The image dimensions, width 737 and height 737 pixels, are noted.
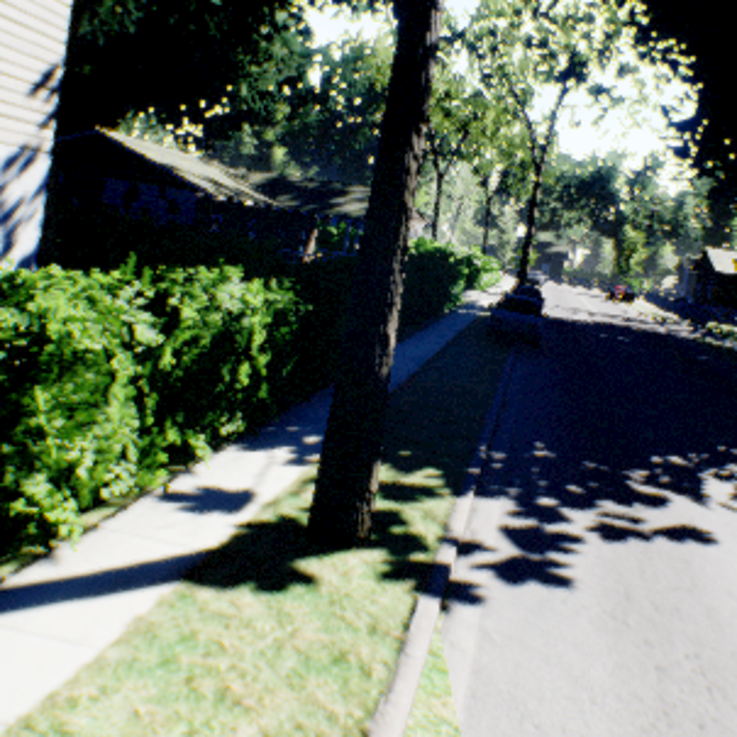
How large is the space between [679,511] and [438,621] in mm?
5379

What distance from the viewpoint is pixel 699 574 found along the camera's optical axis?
8609 millimetres

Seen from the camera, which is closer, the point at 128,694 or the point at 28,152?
the point at 128,694

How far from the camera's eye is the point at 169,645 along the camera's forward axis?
5907 mm

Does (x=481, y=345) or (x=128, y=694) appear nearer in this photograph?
(x=128, y=694)

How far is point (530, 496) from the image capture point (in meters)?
10.6

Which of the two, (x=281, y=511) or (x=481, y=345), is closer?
(x=281, y=511)

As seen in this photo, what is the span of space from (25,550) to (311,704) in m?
3.04

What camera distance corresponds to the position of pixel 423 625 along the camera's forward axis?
6.58m

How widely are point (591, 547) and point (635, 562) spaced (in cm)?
52

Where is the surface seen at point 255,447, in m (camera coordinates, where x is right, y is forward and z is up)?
(-1.42, 10.76, -0.98)

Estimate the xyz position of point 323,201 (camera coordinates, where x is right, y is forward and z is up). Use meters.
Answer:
(-2.54, 47.83, 10.49)

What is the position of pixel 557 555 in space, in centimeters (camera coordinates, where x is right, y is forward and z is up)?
(213, 869, -201)

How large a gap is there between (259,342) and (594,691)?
640 cm

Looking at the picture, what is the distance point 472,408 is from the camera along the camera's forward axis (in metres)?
15.1

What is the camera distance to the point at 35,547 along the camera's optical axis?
714cm

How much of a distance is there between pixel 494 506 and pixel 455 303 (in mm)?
29069

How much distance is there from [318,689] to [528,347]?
73.7 ft

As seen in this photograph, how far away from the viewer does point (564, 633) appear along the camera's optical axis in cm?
697

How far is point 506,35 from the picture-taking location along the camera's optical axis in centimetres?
5057

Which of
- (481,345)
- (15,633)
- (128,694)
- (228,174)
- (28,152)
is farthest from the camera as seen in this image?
(228,174)

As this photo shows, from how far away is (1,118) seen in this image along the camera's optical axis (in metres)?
10.0

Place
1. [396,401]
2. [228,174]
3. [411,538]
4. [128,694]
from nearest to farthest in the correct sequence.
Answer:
[128,694] → [411,538] → [396,401] → [228,174]
